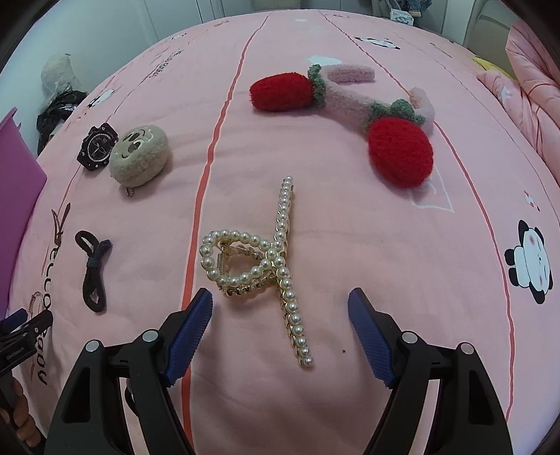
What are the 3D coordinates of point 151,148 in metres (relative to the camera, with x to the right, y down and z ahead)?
(-0.112, -0.071, 0.159)

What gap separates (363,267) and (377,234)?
0.084 ft

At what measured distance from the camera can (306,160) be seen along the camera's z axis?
0.555 ft

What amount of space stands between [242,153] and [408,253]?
6.02 inches

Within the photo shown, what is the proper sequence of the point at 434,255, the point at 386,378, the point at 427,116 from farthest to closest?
the point at 427,116, the point at 434,255, the point at 386,378

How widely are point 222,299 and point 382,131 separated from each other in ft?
0.538

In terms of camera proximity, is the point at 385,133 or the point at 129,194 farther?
the point at 129,194

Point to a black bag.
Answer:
(57,107)

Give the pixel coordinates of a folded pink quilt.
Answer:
(532, 79)

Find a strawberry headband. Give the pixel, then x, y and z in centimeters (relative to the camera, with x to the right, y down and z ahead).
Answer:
[350, 107], at (6.4, -11.0, 17.1)

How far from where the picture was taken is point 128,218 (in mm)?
164

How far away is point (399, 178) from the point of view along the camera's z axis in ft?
0.455

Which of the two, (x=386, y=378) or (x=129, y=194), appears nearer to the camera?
(x=386, y=378)

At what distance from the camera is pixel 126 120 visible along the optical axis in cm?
25.9

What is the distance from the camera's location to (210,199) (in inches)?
6.35

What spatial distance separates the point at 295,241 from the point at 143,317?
0.119m

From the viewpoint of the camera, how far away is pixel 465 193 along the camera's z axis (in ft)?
0.479

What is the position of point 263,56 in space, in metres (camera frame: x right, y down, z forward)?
(-0.030, -0.319, 0.315)

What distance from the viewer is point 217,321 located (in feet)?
0.389

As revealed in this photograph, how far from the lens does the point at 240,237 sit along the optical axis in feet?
0.379
